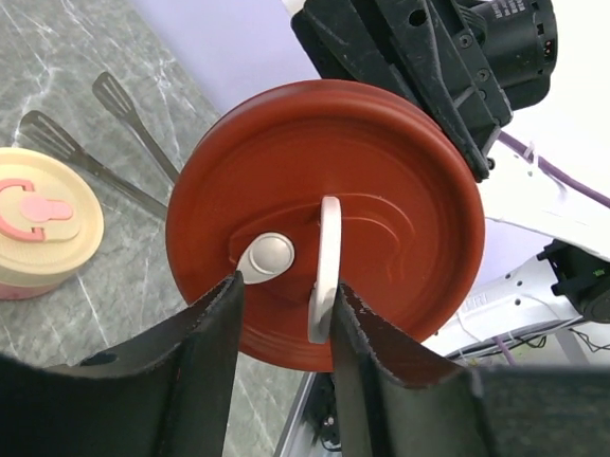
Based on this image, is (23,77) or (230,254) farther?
(23,77)

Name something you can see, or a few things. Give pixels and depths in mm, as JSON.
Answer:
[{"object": "red lid", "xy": [388, 190], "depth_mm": 139}, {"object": "pink-topped tub", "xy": [28, 227], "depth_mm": 321}]

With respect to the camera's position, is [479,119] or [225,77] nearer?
[479,119]

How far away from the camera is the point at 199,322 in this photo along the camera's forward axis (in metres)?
0.097

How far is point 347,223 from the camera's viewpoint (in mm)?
141

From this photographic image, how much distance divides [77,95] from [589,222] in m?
0.570

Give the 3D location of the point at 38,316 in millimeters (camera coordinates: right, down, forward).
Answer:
(-233, 77, 356)

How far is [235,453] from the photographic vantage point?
0.441 meters

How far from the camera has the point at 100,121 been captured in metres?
0.516

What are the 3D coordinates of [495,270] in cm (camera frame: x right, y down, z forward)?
(34.9, 7.7, 75.9)

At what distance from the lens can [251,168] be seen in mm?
134

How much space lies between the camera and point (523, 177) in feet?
1.095

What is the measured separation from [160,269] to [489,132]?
397mm

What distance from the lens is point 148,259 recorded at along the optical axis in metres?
0.474

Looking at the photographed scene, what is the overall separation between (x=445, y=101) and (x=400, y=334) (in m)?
0.102

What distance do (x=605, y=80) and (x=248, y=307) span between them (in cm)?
70.4

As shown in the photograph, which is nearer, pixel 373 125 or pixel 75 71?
pixel 373 125

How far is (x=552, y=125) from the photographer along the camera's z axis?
0.667 m
